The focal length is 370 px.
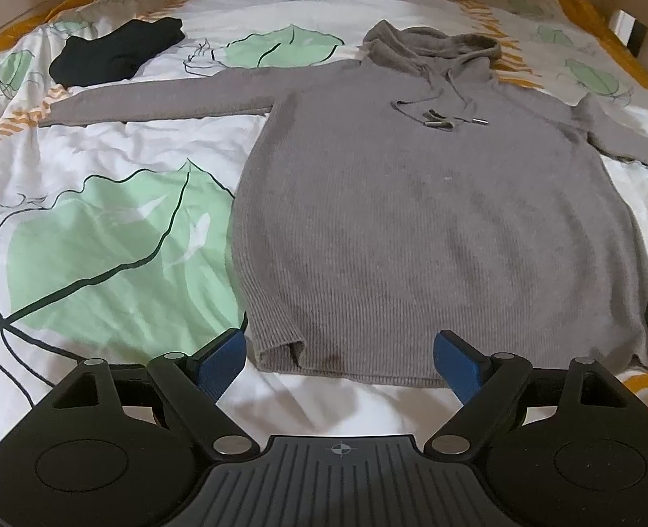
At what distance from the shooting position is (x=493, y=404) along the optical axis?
2.81 inches

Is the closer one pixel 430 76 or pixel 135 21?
pixel 430 76

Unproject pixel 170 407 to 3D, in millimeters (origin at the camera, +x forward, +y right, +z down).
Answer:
(74, -35, 33)

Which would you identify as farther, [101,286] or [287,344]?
[287,344]

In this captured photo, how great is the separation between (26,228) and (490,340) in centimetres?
34.2

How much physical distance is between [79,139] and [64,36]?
500 millimetres

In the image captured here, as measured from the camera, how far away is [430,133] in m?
0.403

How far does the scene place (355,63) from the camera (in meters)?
0.515

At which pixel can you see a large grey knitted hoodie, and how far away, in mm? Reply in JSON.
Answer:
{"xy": [434, 228], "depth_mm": 312}

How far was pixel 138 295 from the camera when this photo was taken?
208 mm

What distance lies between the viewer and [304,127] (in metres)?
0.408

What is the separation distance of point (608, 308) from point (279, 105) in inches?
16.75

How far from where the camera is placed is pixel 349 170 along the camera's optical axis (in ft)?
1.180

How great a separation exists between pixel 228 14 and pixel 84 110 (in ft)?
1.492

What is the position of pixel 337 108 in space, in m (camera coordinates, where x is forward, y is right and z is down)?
(0.431, 0.016, -0.193)

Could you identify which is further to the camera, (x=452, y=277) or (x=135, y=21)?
(x=135, y=21)

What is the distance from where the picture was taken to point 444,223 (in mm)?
316

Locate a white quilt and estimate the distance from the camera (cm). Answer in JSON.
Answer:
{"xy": [96, 217], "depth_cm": 24.9}

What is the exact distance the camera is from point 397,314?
0.258 m

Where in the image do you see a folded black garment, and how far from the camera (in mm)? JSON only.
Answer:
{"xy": [112, 52], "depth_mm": 530}
